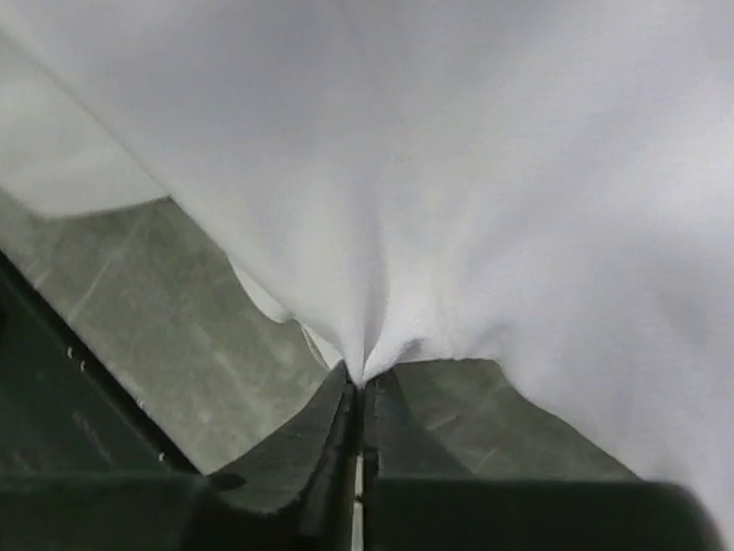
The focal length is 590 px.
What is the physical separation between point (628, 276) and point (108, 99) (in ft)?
0.471

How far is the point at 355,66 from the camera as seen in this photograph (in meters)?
0.141

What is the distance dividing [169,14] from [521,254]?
0.110m

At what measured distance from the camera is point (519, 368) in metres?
0.135

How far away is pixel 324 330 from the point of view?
0.153 meters

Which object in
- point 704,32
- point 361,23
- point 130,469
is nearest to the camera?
point 704,32

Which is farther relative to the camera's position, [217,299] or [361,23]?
[217,299]

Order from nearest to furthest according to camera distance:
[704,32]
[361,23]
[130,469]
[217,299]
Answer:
[704,32], [361,23], [217,299], [130,469]

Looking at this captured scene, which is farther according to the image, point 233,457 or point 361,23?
point 233,457

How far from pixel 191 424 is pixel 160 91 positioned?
0.323 feet

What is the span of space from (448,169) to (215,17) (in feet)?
0.236

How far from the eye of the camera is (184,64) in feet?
0.520

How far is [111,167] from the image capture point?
175mm

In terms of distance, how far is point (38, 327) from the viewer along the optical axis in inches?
7.93

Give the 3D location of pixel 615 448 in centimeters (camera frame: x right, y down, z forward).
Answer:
(5.7, 4.0, 13.2)

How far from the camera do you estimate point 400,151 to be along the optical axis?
5.56 inches

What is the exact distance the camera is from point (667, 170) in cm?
11.7

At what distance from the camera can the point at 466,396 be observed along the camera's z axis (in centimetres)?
14.5

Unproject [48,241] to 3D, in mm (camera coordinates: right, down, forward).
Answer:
(-104, -11, 194)

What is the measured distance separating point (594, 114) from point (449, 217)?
0.125 ft

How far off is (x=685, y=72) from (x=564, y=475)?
9.3 centimetres

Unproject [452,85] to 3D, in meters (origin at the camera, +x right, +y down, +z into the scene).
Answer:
(0.019, -0.042, 0.133)
